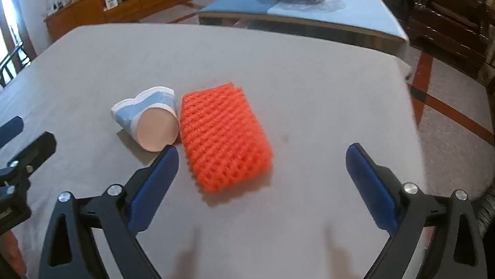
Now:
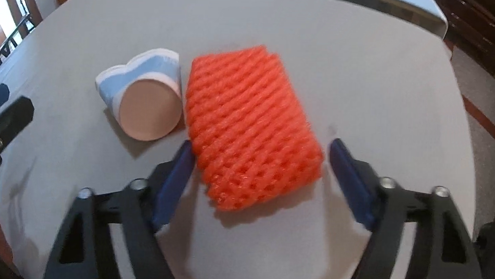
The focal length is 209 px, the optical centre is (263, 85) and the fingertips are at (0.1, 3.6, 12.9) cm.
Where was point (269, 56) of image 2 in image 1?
[235, 90]
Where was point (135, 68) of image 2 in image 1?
[143, 100]
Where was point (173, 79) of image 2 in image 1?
[172, 108]
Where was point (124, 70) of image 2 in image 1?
[134, 102]
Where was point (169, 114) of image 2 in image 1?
[171, 132]
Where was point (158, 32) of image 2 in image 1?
[151, 71]
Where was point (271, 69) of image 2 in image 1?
[236, 99]
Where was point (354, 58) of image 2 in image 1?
[308, 85]
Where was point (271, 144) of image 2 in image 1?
[235, 147]
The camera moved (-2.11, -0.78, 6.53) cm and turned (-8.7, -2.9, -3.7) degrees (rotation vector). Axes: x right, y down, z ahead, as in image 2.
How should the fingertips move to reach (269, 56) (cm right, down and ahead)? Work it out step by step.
Match in image 1: (235, 90)
Lens distortion: small
With the camera's turn undone = (235, 90) rotated by (8.7, 2.9, 3.7) degrees = (246, 57)
Disparity in x = 246 - 269 = -23 px
Pixels from centre = 246 - 263 = -17 px
Depth = (focal length * move right - pixels from centre * move ahead) / disparity = (209 * (-2.11) - (-17) * 6.53) / (-23) = (-440.99 - (-111.01)) / (-23) = -329.98 / (-23) = 14.3 cm
Right of the camera = (x - centre x) * depth / focal length = (269 - 263) * 14.3 / 209 = 0.4 cm
Down from the camera = (y - centre y) * depth / focal length = (56 - 85) * 14.3 / 209 = -2.0 cm
Offset = (right, down, depth) - fingertips = (0.4, -2.0, 14.3) - (0.1, 3.6, 12.9) = (0.3, -5.6, 1.4) cm
Is that point where the fingertips would close? no
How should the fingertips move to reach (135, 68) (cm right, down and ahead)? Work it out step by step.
Match in image 1: (143, 100)
Lens distortion: too large to triangulate
Estimated depth ≈ 14.5 cm
Right of the camera ≈ -10.3 cm
Down from the camera ≈ -1.4 cm
Offset = (right, down, depth) - fingertips = (-10.3, -1.4, 14.5) - (0.1, 3.6, 12.9) = (-10.4, -5.0, 1.6) cm
Is that point where the fingertips would close? no
